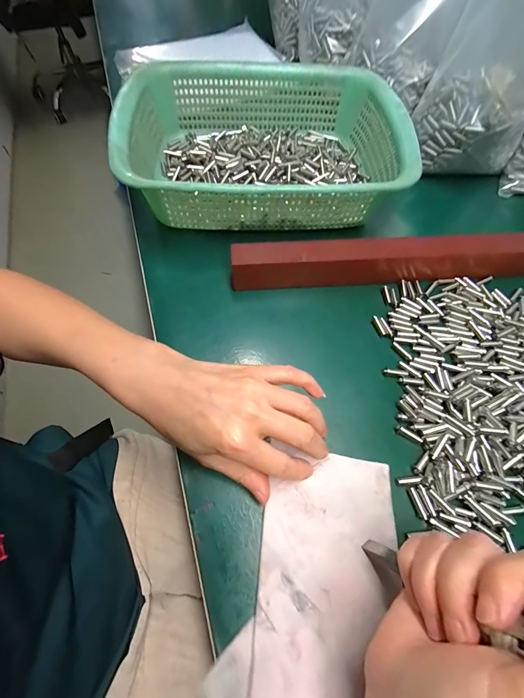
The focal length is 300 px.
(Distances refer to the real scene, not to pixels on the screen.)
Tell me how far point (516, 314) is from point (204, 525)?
338mm

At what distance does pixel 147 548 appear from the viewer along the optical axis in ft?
1.104

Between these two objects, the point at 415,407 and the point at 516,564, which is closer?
the point at 516,564

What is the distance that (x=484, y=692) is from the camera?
104 millimetres

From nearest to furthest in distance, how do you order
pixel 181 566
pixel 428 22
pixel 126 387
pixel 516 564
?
pixel 516 564 < pixel 126 387 < pixel 181 566 < pixel 428 22

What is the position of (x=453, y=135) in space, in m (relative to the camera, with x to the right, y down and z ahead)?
(0.219, -0.244, 0.347)

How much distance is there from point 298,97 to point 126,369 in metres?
0.401

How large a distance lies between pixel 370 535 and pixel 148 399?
177mm

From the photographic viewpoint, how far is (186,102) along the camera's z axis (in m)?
0.380

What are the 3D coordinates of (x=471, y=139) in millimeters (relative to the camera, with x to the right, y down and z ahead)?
(237, -237, 343)

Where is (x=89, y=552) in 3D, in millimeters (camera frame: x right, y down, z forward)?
(-159, 188, 280)

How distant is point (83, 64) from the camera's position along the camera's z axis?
178.3cm

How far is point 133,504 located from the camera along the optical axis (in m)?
0.339

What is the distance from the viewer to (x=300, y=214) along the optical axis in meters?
0.313

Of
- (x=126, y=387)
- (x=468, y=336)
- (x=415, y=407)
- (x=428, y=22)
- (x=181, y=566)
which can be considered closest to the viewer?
(x=126, y=387)

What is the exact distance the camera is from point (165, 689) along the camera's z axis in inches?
12.30

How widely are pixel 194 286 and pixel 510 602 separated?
305 mm

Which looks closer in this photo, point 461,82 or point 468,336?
point 468,336

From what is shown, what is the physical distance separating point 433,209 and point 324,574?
47.6cm

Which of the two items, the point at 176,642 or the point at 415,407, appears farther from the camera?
the point at 176,642

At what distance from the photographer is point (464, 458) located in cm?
22.1

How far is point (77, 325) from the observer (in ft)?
0.753

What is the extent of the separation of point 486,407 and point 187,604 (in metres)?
0.391
